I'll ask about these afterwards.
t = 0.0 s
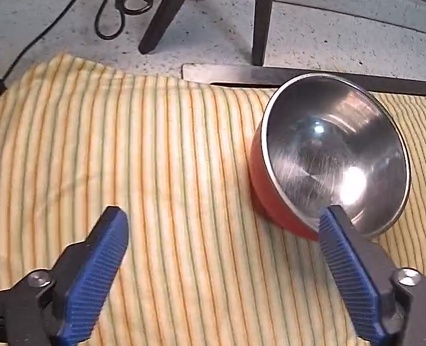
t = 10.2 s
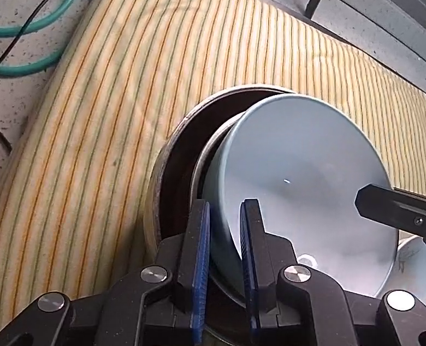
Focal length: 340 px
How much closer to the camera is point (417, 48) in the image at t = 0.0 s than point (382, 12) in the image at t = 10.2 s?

6 cm

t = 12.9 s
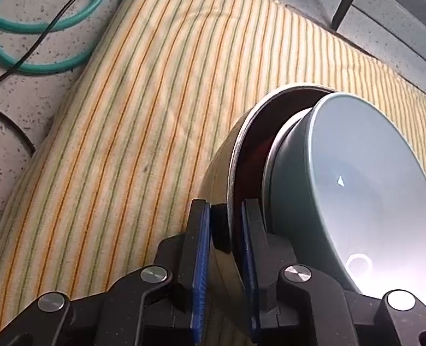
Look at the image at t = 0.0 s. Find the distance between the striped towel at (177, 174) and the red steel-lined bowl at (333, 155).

11 cm

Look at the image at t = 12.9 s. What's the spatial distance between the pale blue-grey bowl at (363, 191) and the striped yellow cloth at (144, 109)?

14 cm

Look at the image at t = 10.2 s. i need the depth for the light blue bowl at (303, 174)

19 cm

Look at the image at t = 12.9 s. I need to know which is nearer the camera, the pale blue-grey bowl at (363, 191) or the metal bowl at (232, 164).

the metal bowl

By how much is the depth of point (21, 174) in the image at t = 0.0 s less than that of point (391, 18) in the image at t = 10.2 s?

26 cm

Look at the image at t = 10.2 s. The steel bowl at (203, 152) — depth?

14 cm

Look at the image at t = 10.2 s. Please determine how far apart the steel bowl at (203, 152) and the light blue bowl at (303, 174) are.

7 cm

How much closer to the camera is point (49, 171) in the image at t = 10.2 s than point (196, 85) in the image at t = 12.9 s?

5 cm

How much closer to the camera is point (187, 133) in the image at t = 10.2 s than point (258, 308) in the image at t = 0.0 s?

6 cm

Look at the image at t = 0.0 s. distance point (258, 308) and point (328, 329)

6 cm

